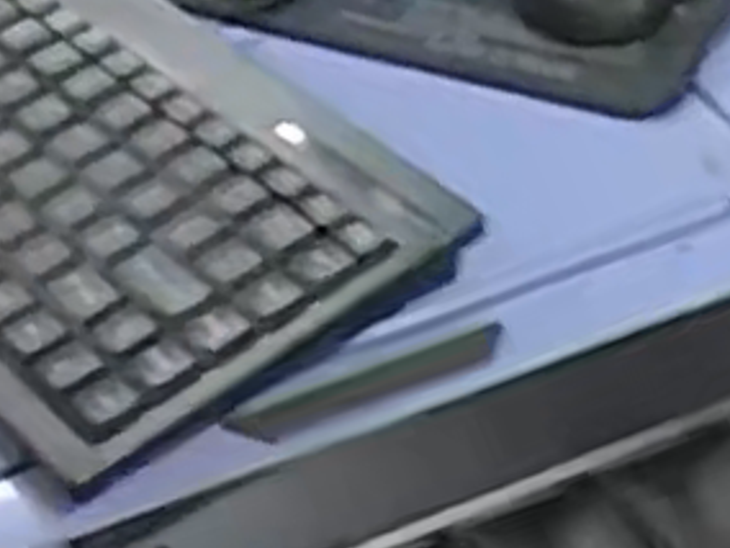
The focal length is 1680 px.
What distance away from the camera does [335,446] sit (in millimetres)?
457

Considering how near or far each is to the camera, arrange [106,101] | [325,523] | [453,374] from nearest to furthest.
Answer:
[325,523] → [453,374] → [106,101]

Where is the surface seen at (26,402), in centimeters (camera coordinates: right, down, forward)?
(-9.2, 3.5, 45.1)

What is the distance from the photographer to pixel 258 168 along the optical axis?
0.51 meters

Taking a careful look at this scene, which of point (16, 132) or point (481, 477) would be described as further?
point (16, 132)

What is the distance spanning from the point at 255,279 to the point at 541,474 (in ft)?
0.31

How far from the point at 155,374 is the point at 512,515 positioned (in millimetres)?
102

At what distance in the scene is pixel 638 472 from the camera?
458 millimetres

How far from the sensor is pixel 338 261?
0.48m

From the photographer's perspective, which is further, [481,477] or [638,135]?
[638,135]

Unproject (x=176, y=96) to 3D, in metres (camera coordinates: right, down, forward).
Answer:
(-0.059, -0.056, 0.528)

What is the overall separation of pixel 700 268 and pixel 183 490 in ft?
0.57

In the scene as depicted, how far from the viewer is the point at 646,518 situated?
1.472 feet

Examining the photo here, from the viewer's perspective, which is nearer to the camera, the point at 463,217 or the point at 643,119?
the point at 463,217

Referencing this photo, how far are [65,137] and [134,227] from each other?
0.160 ft

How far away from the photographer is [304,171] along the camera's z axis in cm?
50.5

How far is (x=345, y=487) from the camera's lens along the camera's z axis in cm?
44.5

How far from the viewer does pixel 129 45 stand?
54.6 centimetres

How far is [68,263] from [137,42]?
10.3 centimetres

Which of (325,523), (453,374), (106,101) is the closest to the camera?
(325,523)

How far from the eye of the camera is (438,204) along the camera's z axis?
0.50 metres

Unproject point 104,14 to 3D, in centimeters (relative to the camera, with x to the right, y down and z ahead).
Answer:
(-8.7, -8.7, 56.1)

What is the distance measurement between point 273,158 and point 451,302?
0.232 ft
